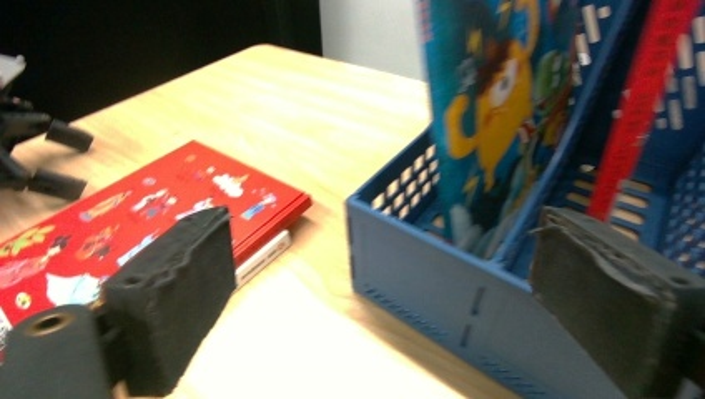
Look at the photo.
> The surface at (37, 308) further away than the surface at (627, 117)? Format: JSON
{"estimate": true}
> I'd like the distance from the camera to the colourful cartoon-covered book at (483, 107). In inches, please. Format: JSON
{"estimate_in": 8.0}
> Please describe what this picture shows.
The picture shows a light wooden table with a red illustrated book lying flat on the left and a blue perforated plastic holder containing upright books on the right, with dark gripper fingers in the foreground.
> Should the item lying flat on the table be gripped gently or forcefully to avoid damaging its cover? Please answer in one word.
Gently
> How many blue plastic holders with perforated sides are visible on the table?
There is one blue plastic holder with perforated sides.
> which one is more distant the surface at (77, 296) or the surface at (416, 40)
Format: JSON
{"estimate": "surface at (416, 40)"}
